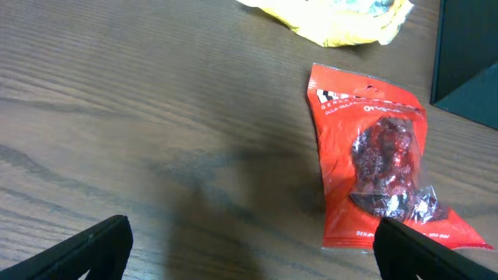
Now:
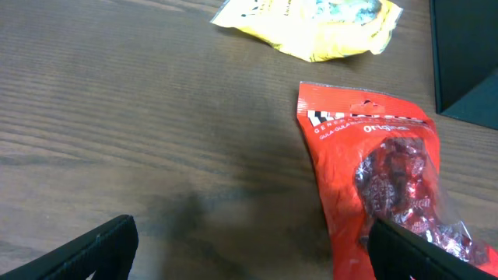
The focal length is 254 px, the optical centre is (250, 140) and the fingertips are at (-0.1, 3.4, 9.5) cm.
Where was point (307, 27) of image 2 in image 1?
[324, 13]
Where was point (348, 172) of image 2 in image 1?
[347, 143]
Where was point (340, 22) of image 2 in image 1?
[354, 12]
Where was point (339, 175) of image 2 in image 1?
[338, 145]
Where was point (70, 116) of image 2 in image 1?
[107, 74]
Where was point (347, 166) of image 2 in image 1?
[346, 138]
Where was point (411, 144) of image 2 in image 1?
[402, 124]
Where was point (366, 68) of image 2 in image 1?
[372, 57]
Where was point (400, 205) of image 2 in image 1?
[386, 172]
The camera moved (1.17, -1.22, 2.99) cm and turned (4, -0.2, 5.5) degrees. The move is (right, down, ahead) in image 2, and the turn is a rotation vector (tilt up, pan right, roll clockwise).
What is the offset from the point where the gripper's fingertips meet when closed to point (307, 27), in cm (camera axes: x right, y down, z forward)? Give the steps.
Match in image 1: (324, 13)
Lens distortion: small
Corrected for the turn = (324, 13) rotated by (-4, 0.2, -5.5) degrees = (311, 28)
Disparity in x = 311 - 307 = 4 px, too small to triangulate
Estimated depth ≈ 23.4 cm
Right of the camera = (x - centre x) × depth / focal length = (307 - 250) × 23.4 / 254 = 5.3 cm
Down from the camera = (y - centre y) × depth / focal length = (27 - 140) × 23.4 / 254 = -10.4 cm
Offset = (right, down, depth) - fingertips = (5.3, -10.4, 23.4) - (-0.1, 3.4, 9.5) = (5.4, -13.8, 13.9) cm
Between the fingers? no
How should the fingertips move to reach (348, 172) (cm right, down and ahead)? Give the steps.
Match in image 1: (347, 143)
Lens distortion: small
Corrected for the turn = (347, 143) rotated by (-4, 0.2, -5.5) degrees = (349, 151)
Disparity in y = 151 - 172 = -21 px
Pixels from centre = 151 - 140 = 11 px
Depth = (focal length × move down - pixels from centre × move ahead) / disparity = (254 × (-1.22) - 11 × 2.99) / (-21) = (-309.88 - 32.89) / (-21) = -342.77 / (-21) = 16.3 cm
Right of the camera = (x - centre x) × depth / focal length = (348 - 250) × 16.3 / 254 = 6.3 cm
Down from the camera = (y - centre y) × depth / focal length = (172 - 140) × 16.3 / 254 = 2.1 cm
Offset = (right, down, depth) - fingertips = (6.3, 2.1, 16.3) - (-0.1, 3.4, 9.5) = (6.4, -1.3, 6.8) cm
Between the fingers? no
